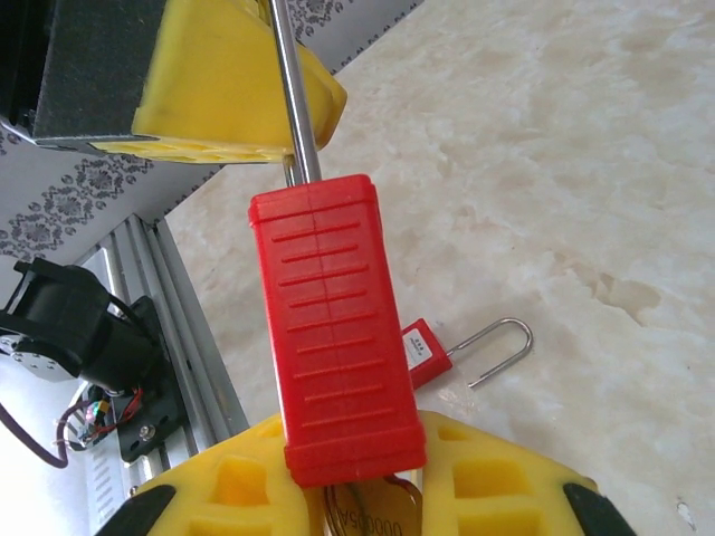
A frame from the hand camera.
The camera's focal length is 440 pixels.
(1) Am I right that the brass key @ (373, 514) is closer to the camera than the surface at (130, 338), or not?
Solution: yes
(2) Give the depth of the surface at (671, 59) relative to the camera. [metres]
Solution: about 0.382m
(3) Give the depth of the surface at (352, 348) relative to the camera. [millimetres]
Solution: about 65mm
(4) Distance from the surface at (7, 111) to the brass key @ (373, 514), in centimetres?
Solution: about 12.8cm
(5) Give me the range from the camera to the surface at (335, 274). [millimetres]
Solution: about 66mm
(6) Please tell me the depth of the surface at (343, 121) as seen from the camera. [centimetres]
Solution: about 56.5cm
